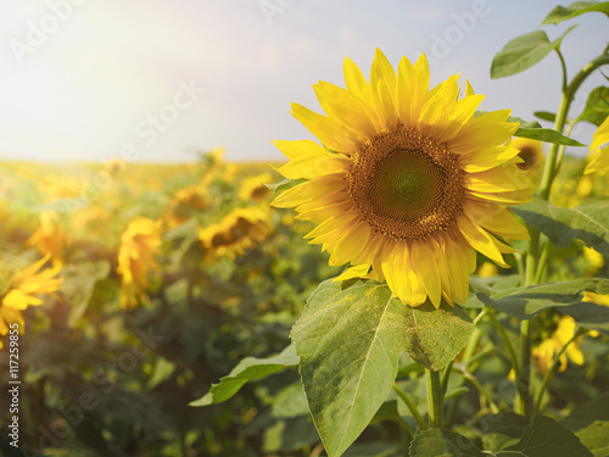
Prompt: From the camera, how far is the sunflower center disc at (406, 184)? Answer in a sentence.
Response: I'd estimate 0.535 meters.

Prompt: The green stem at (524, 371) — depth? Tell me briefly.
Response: 0.636 meters, roughly.

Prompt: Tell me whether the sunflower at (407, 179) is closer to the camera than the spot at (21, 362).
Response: yes

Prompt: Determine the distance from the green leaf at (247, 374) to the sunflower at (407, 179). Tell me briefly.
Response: Just about 0.202 meters.

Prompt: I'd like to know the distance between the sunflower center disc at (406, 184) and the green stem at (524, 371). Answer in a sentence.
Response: They're about 0.236 meters apart.

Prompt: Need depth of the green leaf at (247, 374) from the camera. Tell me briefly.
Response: Estimated at 0.541 meters.

